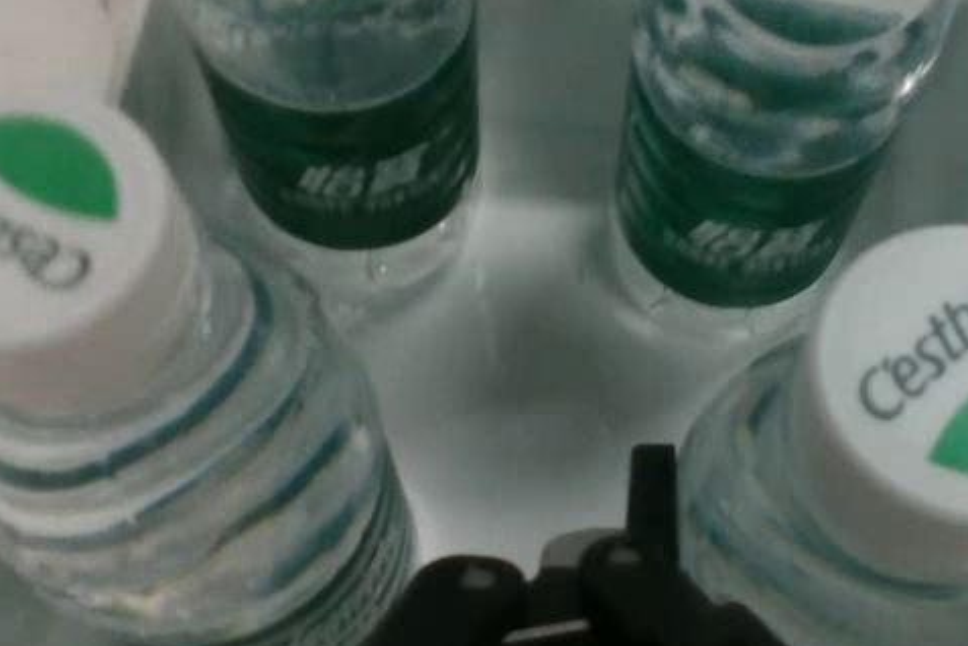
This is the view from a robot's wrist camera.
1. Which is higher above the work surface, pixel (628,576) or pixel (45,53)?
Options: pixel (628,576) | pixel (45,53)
pixel (628,576)
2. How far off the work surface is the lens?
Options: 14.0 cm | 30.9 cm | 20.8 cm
30.9 cm
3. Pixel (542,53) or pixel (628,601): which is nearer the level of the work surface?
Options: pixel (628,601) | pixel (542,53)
pixel (542,53)
